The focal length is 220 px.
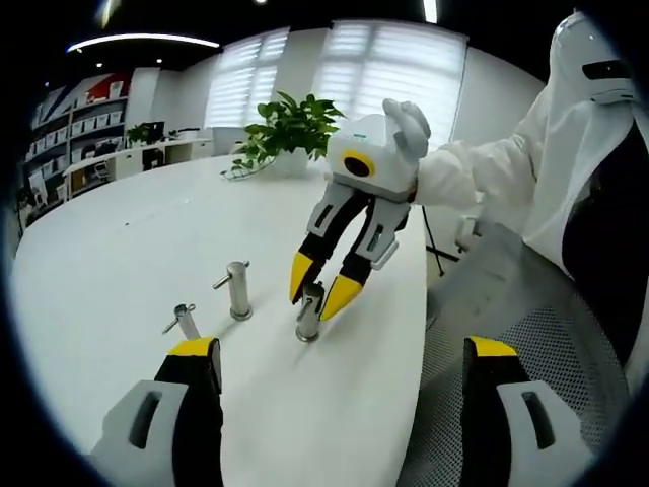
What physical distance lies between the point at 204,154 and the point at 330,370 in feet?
11.106

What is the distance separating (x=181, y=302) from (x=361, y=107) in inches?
100.18

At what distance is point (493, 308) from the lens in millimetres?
214

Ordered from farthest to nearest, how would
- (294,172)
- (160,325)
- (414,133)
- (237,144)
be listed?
(237,144) → (294,172) → (160,325) → (414,133)

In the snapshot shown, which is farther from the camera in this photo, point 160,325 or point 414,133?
point 160,325

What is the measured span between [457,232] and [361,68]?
212.2 centimetres

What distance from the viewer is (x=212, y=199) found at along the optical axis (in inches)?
19.27

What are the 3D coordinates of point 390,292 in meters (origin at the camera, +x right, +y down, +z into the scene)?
(0.080, 0.068, 0.313)

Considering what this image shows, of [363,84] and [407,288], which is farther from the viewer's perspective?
[363,84]

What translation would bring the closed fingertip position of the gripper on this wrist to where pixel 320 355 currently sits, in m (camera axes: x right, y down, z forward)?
(-0.021, 0.051, 0.083)

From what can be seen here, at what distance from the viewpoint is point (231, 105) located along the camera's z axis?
2712mm

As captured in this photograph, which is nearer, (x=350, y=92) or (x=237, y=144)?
(x=237, y=144)

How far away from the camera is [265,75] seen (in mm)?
2329

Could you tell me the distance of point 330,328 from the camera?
0.233m

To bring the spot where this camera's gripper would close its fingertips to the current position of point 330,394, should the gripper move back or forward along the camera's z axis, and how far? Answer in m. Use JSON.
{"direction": "forward", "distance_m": 0.046}

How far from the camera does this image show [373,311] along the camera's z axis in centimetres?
27.0

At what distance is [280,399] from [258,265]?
201mm

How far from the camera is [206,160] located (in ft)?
3.089

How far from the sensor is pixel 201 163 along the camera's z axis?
86.2 centimetres

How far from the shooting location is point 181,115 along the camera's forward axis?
3172 millimetres

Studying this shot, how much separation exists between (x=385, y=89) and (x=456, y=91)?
0.811 metres

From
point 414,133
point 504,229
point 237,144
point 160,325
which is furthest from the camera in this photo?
point 237,144

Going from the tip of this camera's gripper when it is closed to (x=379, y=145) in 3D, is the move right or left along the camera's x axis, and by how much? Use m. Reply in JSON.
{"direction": "right", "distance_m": 0.026}

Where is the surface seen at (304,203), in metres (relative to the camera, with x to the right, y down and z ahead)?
(-0.092, -0.122, 0.581)

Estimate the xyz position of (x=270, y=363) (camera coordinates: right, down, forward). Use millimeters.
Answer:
(-65, 111, 176)

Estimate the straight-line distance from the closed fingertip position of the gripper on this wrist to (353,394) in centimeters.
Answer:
9.2

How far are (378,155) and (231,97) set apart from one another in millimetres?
3984
